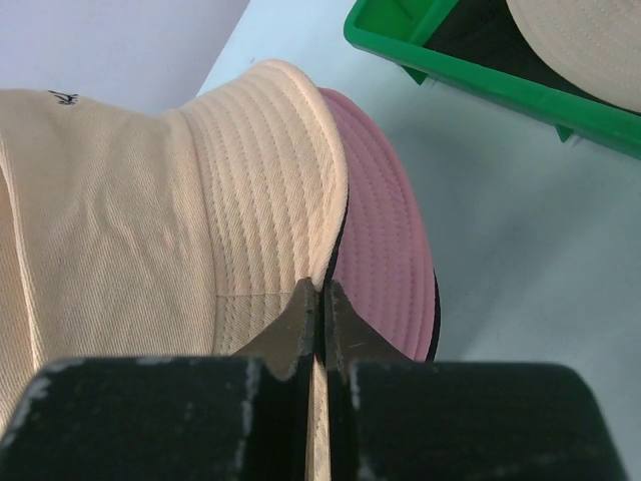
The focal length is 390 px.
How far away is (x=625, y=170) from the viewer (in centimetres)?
21.9

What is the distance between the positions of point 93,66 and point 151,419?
709 millimetres

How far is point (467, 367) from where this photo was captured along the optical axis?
35 mm

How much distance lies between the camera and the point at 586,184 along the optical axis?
0.231 metres

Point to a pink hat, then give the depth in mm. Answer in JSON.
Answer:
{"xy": [386, 271], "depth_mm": 181}

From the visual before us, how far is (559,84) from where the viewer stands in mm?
243

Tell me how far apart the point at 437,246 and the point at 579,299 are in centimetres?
9.5

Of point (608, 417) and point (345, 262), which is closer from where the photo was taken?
point (345, 262)

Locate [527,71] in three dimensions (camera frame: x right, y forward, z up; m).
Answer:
(0.137, 0.257, 0.109)

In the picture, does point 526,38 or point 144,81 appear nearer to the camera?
point 526,38

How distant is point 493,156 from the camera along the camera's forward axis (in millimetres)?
274

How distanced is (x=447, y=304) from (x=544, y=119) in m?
0.128

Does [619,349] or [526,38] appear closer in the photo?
[619,349]

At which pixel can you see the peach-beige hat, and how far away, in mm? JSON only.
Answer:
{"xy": [270, 200], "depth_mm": 167}

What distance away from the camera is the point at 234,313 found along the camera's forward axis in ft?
0.528

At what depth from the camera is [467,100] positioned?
0.979 feet

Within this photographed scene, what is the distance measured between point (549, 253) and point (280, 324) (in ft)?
0.660

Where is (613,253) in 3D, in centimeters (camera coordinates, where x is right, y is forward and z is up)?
(16.2, 21.3, -0.9)

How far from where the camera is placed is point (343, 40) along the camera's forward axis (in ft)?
1.362
